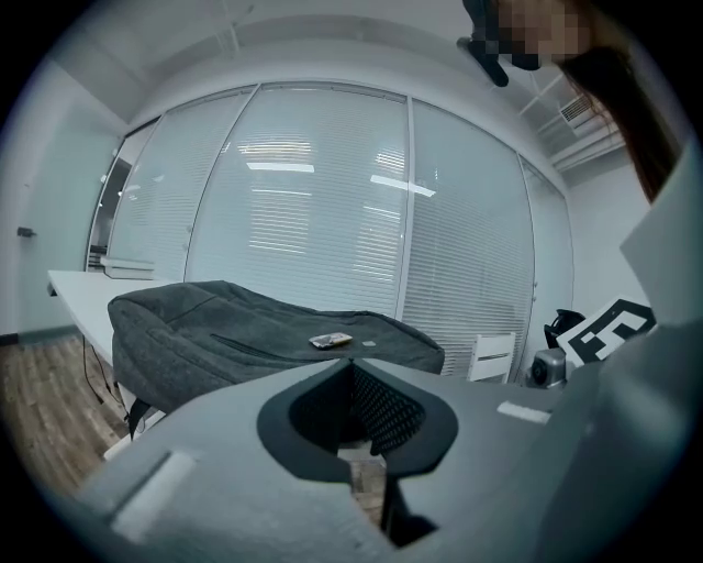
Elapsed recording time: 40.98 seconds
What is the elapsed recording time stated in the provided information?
The stated elapsed recording time is 40.98 seconds.

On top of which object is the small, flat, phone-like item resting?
On the dark grey bag.

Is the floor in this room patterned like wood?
Yes, it is.

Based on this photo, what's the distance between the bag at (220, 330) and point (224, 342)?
About 2.5 cm.

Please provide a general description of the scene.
The image is a wide-angle view of an office-like room with white walls, large glass panels with blinds, and a wood-patterned floor. A dark grey bag lies on a white table in front of the gripper, with a white chair visible behind it. Part of a person with long hair appears at the upper right, and a black-and-white printed marker is visible at the right.

